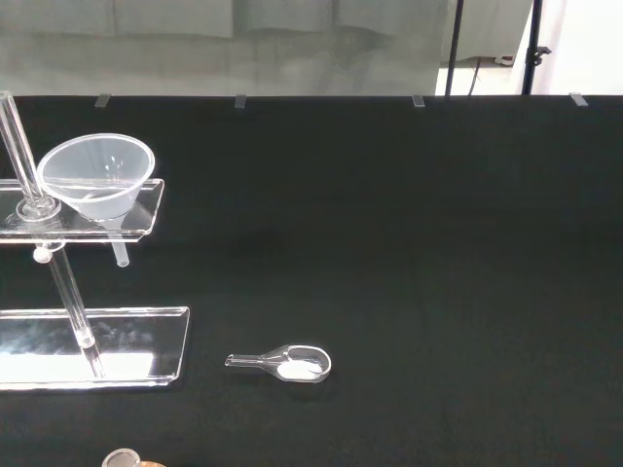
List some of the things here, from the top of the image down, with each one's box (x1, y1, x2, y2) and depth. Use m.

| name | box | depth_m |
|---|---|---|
| clear acrylic funnel stand | [0, 91, 190, 390] | 0.499 |
| clear plastic funnel | [37, 133, 155, 267] | 0.510 |
| clear plastic scoop | [225, 344, 331, 383] | 0.605 |

